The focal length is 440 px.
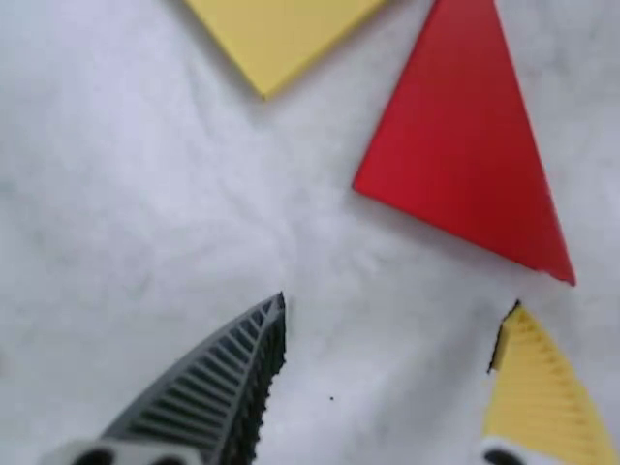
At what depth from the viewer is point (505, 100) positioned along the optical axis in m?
0.115

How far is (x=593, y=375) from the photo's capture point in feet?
0.445

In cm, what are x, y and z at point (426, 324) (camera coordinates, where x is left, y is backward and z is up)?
(-3.6, -13.6, -2.8)

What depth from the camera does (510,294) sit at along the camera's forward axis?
5.22 inches

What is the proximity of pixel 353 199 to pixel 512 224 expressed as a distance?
0.044 meters

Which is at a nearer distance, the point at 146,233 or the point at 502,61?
the point at 502,61

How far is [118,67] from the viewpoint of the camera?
4.99 inches

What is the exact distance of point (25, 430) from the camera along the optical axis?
15.1cm

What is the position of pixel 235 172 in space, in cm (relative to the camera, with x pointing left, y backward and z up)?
(2.2, -13.1, 1.8)

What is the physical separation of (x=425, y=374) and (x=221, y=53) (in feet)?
0.376

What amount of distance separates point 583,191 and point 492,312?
43 mm

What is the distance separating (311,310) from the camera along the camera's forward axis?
137 millimetres

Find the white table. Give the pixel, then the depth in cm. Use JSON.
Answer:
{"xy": [127, 194], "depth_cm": 13.3}

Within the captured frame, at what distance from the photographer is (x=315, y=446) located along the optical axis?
14.5 centimetres

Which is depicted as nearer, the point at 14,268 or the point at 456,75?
the point at 456,75

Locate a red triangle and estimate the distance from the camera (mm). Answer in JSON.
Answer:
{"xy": [465, 165], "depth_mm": 118}

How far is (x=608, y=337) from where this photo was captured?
133 mm

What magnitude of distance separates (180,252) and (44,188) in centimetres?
4.6

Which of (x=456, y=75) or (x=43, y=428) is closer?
(x=456, y=75)
